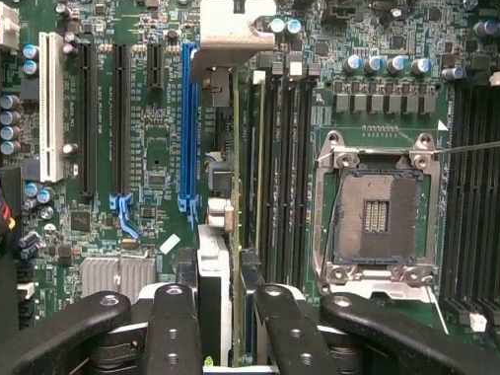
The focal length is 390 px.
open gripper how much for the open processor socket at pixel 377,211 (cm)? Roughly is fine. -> Approximately 8 cm.
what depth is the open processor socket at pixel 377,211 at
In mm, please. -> Approximately 237 mm.
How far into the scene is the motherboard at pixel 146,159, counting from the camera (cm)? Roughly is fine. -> The depth is 24 cm.
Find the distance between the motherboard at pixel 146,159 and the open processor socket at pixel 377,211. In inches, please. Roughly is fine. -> The distance is about 6 in.
